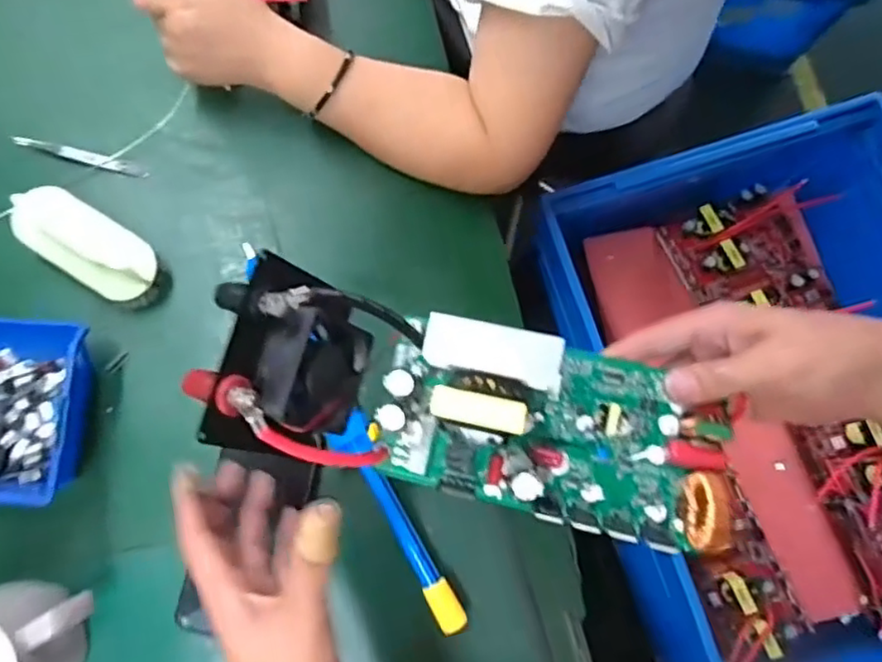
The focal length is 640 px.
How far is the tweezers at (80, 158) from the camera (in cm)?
55.0
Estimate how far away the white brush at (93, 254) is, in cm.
50.9
